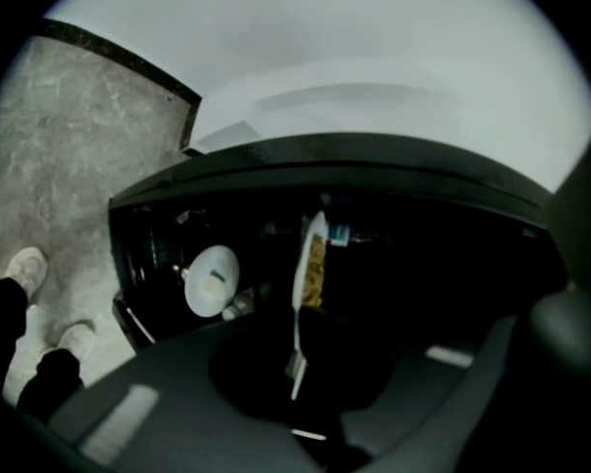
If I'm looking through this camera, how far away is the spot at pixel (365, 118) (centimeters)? 37 cm
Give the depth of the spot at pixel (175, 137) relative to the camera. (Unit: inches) 19 in
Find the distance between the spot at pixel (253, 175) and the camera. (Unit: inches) 3 in
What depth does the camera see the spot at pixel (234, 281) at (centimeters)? 34 cm
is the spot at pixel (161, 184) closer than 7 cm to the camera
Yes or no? no
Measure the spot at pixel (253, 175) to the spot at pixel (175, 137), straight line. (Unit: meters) 0.79 m
